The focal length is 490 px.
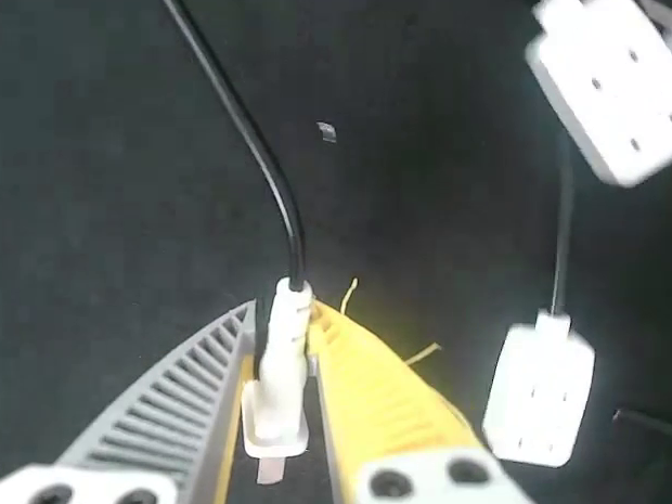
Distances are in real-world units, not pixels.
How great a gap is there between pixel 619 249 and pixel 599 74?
0.201 feet

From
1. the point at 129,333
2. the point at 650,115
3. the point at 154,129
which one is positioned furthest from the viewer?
the point at 129,333

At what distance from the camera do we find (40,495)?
67 millimetres

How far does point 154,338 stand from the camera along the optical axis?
0.646ft

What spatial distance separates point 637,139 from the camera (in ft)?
0.484

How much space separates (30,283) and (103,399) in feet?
0.187

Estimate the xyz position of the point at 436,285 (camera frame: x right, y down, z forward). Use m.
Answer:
(0.036, 0.012, 0.179)

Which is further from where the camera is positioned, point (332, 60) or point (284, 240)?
point (284, 240)

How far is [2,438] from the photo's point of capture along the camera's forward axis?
216 millimetres

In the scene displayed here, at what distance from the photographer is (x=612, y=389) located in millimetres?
191

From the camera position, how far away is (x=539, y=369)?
0.178 metres

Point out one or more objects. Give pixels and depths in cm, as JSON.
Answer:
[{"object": "white two-prong plug", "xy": [279, 367], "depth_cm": 12.1}]

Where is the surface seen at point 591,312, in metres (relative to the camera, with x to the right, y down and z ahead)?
(0.091, 0.022, 0.180)

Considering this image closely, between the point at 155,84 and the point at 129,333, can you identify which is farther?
the point at 129,333

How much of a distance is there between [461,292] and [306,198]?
6.5cm

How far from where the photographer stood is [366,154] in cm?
16.4

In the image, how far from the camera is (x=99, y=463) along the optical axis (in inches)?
3.04
